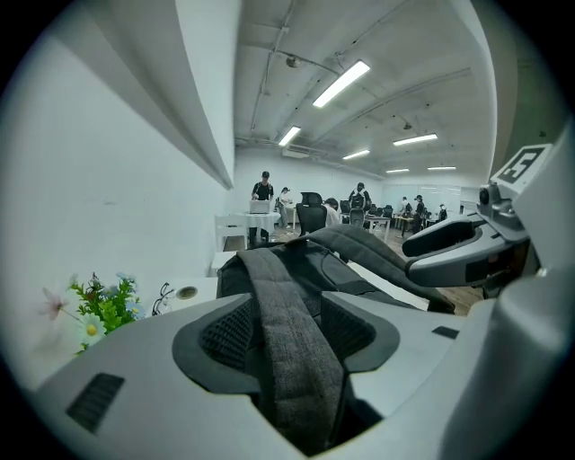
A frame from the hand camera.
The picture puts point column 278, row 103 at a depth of 8 feet.
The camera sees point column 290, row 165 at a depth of 18 feet.
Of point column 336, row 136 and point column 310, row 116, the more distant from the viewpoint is point column 336, row 136.
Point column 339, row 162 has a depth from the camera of 18 feet.
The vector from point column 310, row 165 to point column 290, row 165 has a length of 3 feet.
